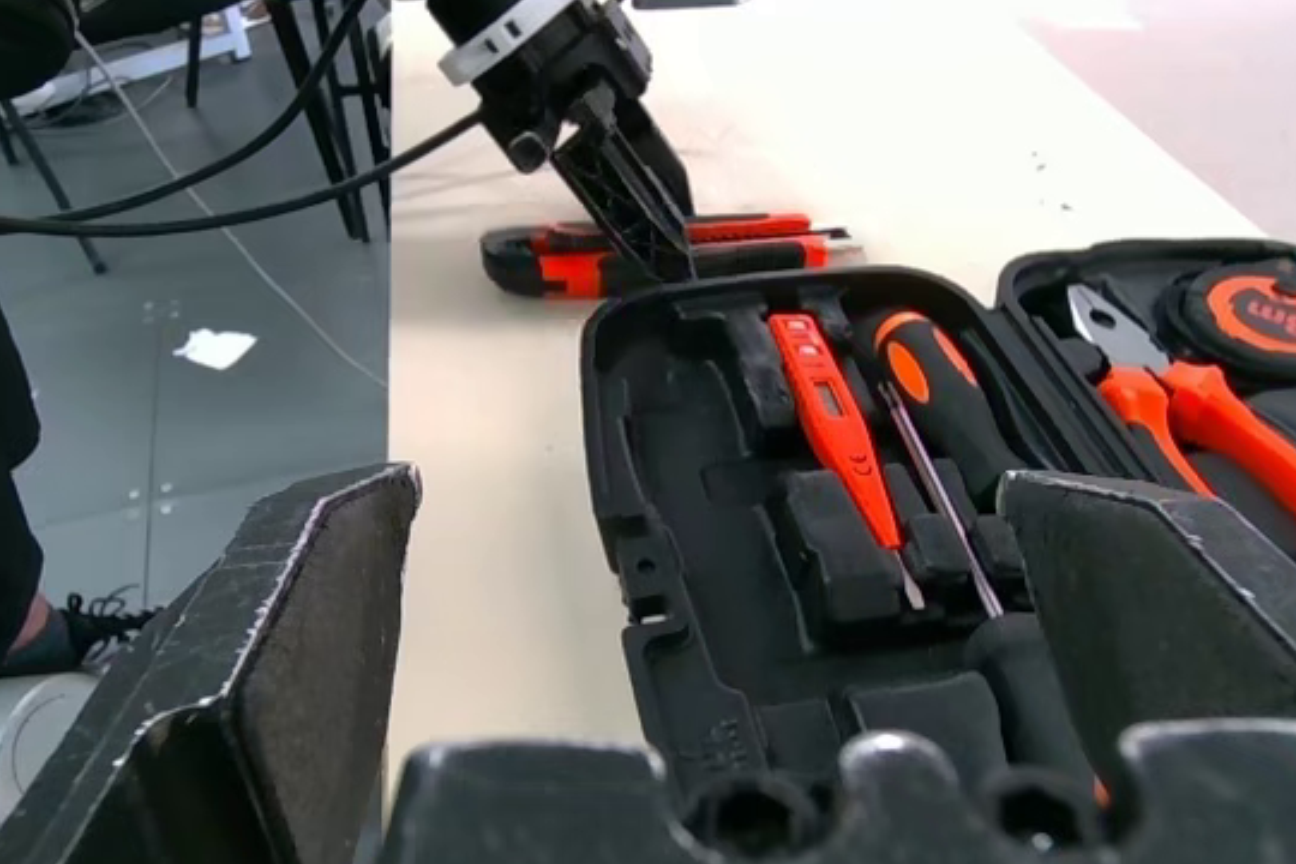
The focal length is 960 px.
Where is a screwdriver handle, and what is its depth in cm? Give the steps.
Position in the image: (918, 358)
Endpoints: (917, 423), (976, 382)
Span in the image = √((976 − 917)² + (423 − 382)²) = 72 px
Physical span ≈ 2.3 cm
Depth = focal length × physical span ÷ span in the image = 960 × 2.3 ÷ 72 = 30.7 cm
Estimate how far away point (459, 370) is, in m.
0.341
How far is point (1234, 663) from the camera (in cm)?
6.5
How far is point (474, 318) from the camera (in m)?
0.364
